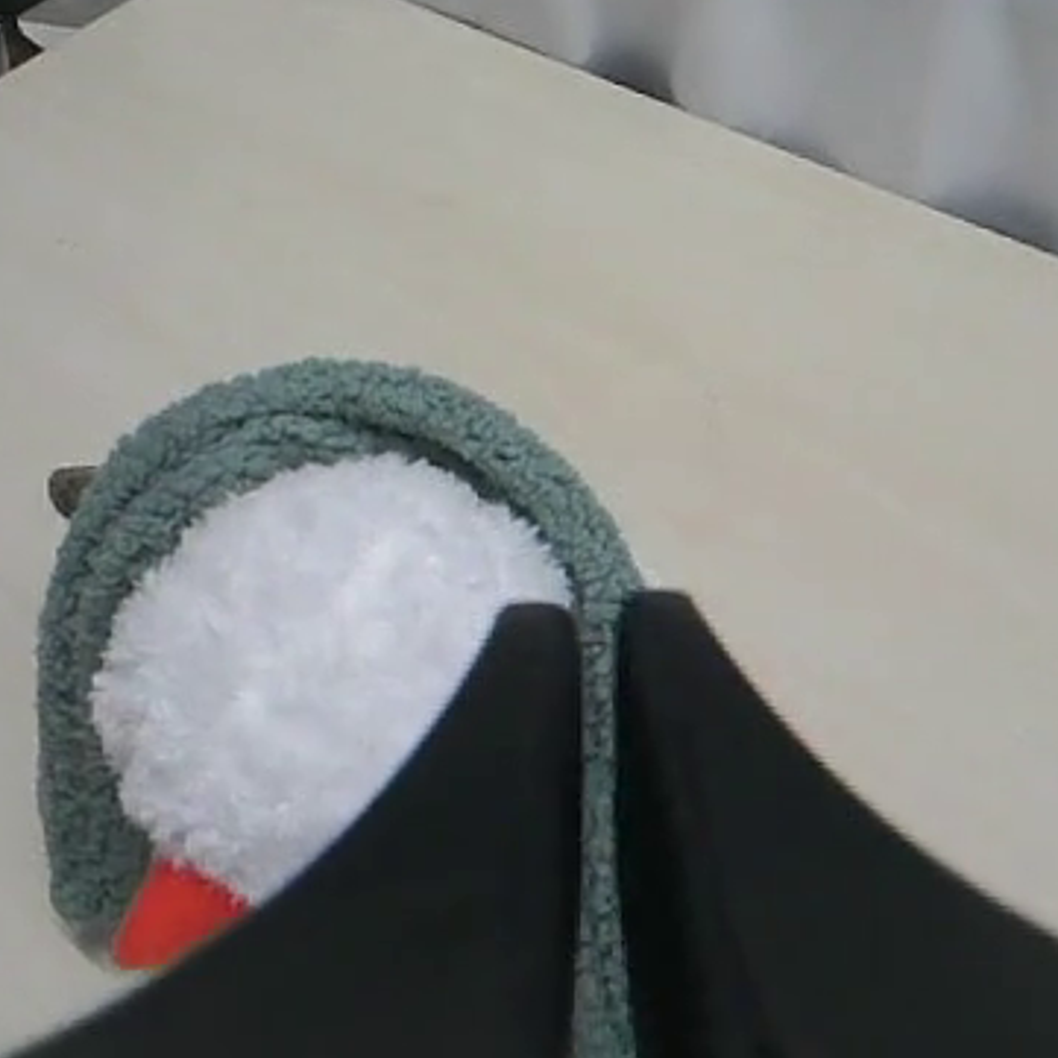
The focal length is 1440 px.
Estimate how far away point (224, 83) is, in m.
0.73
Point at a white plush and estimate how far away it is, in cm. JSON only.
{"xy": [285, 657], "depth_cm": 28.8}
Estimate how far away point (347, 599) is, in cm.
29.2
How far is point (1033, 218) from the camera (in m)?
0.62
